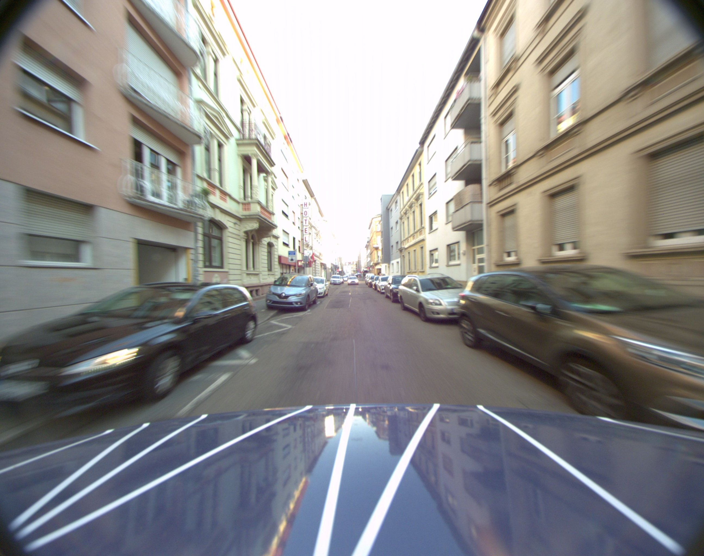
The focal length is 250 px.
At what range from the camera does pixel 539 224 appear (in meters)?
7.87

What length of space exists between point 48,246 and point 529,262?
42.0 ft

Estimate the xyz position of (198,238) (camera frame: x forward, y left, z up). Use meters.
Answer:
(9.49, 5.93, 1.63)

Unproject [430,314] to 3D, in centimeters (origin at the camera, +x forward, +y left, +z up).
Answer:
(735, -228, -99)

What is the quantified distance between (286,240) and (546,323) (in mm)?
21519

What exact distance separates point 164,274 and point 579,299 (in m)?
11.4

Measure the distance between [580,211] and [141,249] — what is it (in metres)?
12.3

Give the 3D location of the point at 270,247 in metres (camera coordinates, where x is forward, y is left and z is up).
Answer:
(18.56, 6.19, 2.52)

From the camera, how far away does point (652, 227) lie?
505 cm

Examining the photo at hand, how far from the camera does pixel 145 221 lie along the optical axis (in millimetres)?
6961

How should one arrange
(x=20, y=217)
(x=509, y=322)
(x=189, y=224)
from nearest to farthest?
(x=509, y=322) < (x=20, y=217) < (x=189, y=224)

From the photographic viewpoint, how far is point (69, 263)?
558 cm

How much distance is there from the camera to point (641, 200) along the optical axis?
5.10 m

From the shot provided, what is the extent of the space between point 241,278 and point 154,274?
4.36 meters

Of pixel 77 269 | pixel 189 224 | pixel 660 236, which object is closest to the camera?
pixel 660 236

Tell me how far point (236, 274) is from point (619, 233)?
13769 mm

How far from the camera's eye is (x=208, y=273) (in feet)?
33.0

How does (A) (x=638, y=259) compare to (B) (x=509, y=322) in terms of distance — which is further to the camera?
(A) (x=638, y=259)

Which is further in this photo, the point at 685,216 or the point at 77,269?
the point at 77,269

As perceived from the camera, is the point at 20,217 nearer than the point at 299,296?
Yes

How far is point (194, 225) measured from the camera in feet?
28.7

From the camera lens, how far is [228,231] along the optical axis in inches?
462

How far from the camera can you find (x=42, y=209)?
4.84 meters
